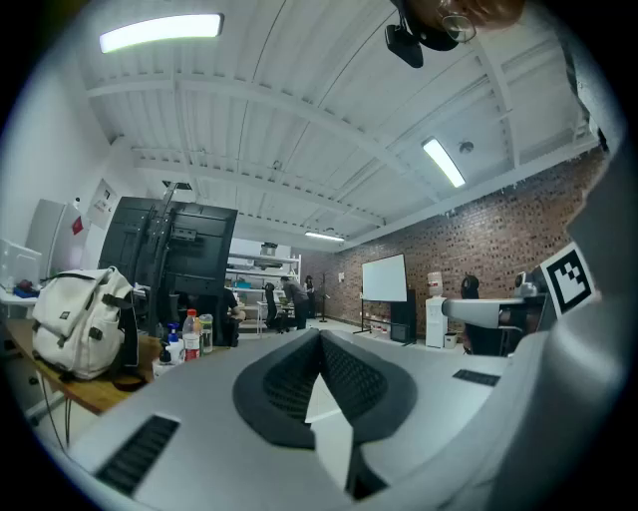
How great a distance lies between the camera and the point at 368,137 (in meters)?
1.643

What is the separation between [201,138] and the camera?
4.861 ft

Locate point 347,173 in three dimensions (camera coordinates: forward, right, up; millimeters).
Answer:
(2363, 494, 1369)

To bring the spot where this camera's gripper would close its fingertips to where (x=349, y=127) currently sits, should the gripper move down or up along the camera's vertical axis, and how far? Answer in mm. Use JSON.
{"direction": "up", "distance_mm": 1591}

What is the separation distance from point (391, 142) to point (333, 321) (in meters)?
5.042

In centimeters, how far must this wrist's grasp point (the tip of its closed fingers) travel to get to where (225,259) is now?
116.3

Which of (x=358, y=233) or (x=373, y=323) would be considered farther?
(x=358, y=233)

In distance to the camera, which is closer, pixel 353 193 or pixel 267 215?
pixel 353 193

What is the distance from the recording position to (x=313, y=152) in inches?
76.96

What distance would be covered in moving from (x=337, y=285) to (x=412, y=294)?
2.898 metres

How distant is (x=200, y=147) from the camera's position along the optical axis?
1.620 m

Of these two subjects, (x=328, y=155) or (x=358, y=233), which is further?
(x=358, y=233)

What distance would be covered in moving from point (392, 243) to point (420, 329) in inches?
84.90

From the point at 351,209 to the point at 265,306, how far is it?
117.88 inches

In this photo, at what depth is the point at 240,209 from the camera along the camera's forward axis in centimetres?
349.2

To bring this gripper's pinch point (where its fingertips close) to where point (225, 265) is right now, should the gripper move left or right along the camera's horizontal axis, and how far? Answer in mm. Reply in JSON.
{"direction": "left", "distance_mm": 703}

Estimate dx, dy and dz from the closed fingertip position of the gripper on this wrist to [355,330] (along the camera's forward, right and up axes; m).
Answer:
(3.630, 0.990, -2.044)

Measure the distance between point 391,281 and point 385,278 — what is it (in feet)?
0.530

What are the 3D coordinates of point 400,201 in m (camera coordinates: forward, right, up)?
(3.088, 1.867, 1.195)

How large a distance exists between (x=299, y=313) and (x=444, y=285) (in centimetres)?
283.7

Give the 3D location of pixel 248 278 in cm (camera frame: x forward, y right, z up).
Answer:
(445.0, -219.3, -80.6)

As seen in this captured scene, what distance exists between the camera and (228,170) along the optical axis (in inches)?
85.84

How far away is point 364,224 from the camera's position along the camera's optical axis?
428.9 cm

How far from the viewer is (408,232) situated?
3.268 m

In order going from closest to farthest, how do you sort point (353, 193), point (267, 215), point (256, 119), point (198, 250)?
point (198, 250)
point (256, 119)
point (353, 193)
point (267, 215)

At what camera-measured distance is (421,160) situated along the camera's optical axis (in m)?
1.900

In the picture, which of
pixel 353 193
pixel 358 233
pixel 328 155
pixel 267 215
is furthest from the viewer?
pixel 358 233
